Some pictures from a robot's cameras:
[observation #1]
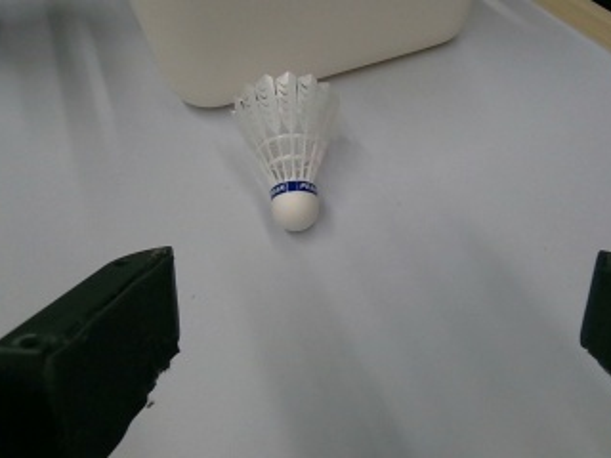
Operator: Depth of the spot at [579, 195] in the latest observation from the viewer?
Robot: The camera is separated from the spot at [579, 195] in the latest observation by 240mm.
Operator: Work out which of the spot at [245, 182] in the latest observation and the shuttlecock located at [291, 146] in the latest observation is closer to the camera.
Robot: Between the shuttlecock located at [291, 146] in the latest observation and the spot at [245, 182] in the latest observation, the nearer to the camera turns out to be the shuttlecock located at [291, 146] in the latest observation.
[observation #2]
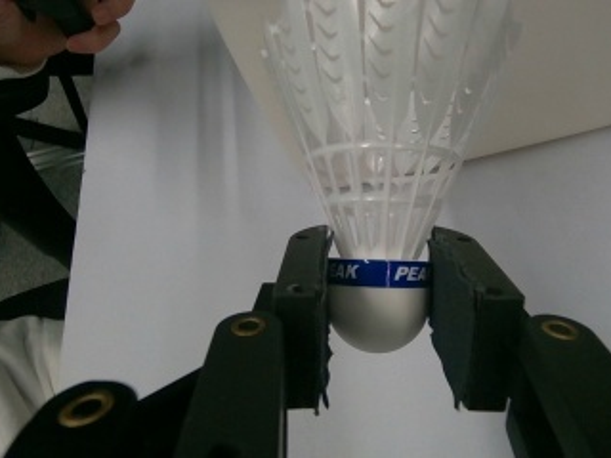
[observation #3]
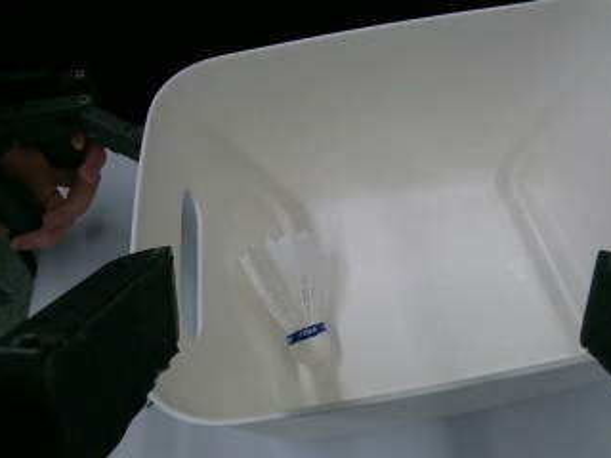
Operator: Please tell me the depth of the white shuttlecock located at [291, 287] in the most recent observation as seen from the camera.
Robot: Along the camera's viewing axis, the white shuttlecock located at [291, 287] in the most recent observation is 268mm out.
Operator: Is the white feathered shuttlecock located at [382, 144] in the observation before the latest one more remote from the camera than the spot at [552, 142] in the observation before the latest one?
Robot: no
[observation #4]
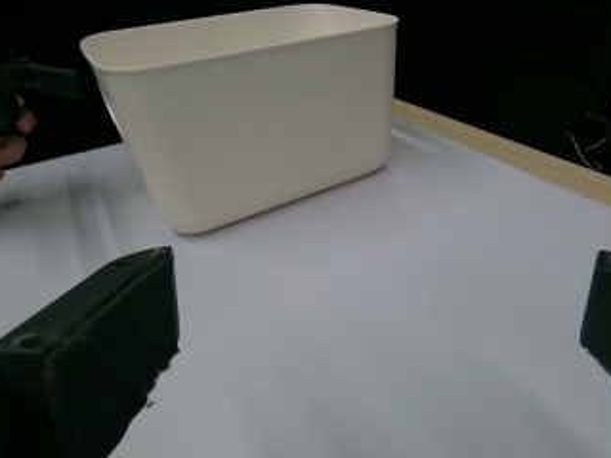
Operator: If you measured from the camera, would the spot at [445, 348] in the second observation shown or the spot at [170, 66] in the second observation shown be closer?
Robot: Of the spot at [445, 348] in the second observation shown and the spot at [170, 66] in the second observation shown, the camera is closer to the spot at [445, 348] in the second observation shown.
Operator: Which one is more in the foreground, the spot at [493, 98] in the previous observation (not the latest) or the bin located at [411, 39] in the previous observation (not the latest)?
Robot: Of the spot at [493, 98] in the previous observation (not the latest) and the bin located at [411, 39] in the previous observation (not the latest), the lower depth value goes to the bin located at [411, 39] in the previous observation (not the latest).
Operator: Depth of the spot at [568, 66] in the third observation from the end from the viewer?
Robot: Measured from the camera, the spot at [568, 66] in the third observation from the end is 185mm away.
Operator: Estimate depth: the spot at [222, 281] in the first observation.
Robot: The camera sees the spot at [222, 281] in the first observation at a depth of 226mm.
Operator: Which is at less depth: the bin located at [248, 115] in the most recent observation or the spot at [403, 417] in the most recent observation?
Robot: Between the spot at [403, 417] in the most recent observation and the bin located at [248, 115] in the most recent observation, the nearer to the camera turns out to be the spot at [403, 417] in the most recent observation.
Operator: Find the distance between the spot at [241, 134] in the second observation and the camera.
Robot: The estimated depth of the spot at [241, 134] in the second observation from the camera is 313mm.
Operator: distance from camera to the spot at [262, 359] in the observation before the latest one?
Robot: The spot at [262, 359] in the observation before the latest one appears at a camera distance of 272mm.
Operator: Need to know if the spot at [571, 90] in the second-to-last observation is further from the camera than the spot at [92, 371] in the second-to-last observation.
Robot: yes
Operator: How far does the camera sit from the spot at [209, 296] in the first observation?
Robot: Looking through the camera, the spot at [209, 296] in the first observation is about 222mm away.
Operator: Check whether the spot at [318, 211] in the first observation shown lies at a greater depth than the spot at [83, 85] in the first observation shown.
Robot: no
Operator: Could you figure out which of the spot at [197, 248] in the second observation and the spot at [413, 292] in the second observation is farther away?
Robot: Of the spot at [197, 248] in the second observation and the spot at [413, 292] in the second observation, the one farther from the camera is the spot at [197, 248] in the second observation.
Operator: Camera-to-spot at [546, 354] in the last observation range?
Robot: Along the camera's viewing axis, the spot at [546, 354] in the last observation is 237mm out.
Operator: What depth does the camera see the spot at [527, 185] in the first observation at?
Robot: Along the camera's viewing axis, the spot at [527, 185] in the first observation is 247mm out.
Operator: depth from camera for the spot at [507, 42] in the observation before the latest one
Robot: The depth of the spot at [507, 42] in the observation before the latest one is 237mm.
